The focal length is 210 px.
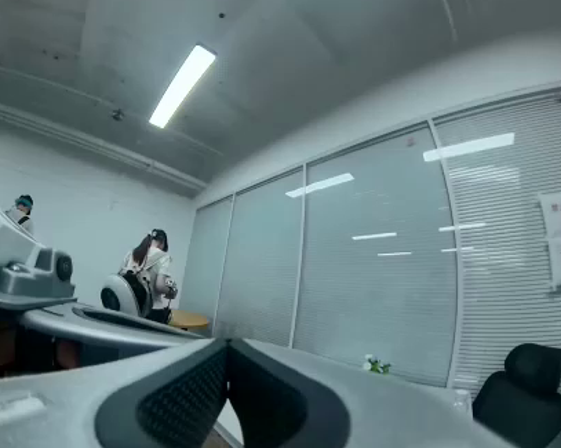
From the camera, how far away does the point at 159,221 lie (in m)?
3.00

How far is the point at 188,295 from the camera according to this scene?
9.183 ft

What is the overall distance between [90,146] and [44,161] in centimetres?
88.9

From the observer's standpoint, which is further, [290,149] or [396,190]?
[290,149]

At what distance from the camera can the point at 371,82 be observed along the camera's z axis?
5.819ft

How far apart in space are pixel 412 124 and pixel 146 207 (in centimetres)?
349.4

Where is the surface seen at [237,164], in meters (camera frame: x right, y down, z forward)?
(-0.594, -0.864, 2.916)

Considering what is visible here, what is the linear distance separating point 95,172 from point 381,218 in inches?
145.85

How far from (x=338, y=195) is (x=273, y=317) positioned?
1.18m

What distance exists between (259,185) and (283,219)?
0.64 meters

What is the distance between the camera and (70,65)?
1.67m

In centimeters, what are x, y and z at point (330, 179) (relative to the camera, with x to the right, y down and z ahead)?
(43.5, -38.0, 183.1)

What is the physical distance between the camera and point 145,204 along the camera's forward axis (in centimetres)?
289.6

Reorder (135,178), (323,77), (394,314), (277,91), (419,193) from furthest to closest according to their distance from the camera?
(135,178) > (277,91) > (323,77) > (419,193) > (394,314)

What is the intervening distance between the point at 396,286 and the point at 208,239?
2399 millimetres

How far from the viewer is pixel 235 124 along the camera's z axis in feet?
10.27

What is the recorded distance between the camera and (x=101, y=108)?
2.28 metres

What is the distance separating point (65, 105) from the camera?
1.91 meters

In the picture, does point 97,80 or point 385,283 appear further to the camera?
point 97,80

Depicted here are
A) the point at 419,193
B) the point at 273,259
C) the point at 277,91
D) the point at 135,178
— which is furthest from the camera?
the point at 135,178

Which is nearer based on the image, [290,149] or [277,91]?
[290,149]

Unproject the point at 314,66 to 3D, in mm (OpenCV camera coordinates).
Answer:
(492, -1880, 2252)

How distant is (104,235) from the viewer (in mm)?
2332
